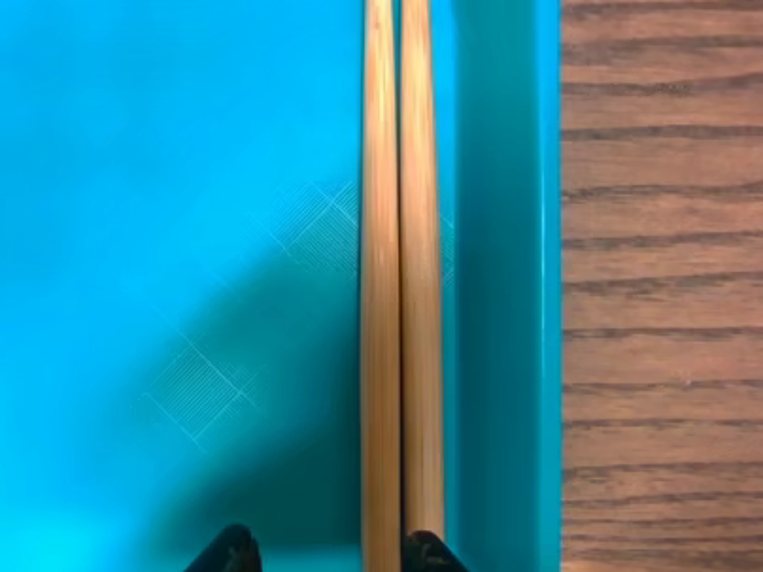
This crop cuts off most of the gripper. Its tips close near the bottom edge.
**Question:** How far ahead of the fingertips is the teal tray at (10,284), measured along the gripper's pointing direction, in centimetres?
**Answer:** Roughly 3.8 cm ahead of the tips.

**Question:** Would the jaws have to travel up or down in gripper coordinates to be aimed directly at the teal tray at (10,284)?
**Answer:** Move the gripper up.

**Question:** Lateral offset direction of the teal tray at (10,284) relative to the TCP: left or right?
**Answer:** For the teal tray at (10,284), it's left.

